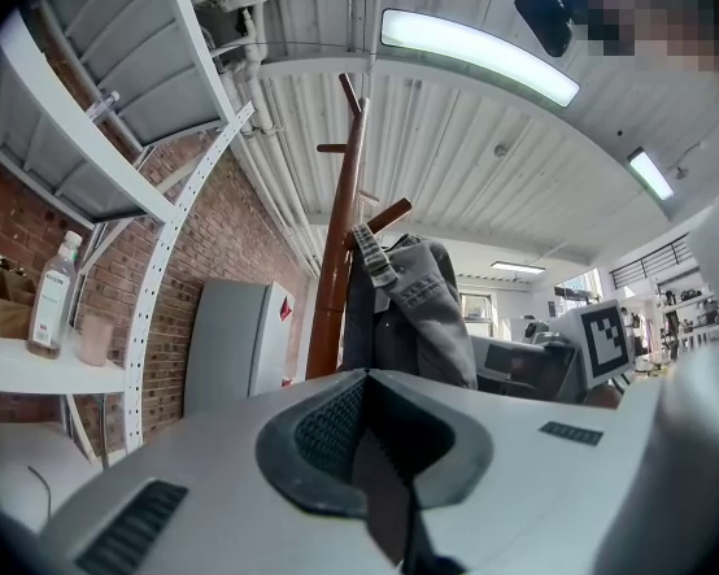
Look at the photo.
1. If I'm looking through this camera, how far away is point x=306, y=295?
Approximately 4.23 meters.
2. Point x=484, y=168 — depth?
About 1.59 meters from the camera.
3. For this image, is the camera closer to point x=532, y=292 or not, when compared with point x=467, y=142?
no
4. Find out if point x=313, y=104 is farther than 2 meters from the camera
no
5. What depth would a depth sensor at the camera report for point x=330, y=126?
About 1.41 meters.
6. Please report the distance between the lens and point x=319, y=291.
Somewhere near 0.22 meters.
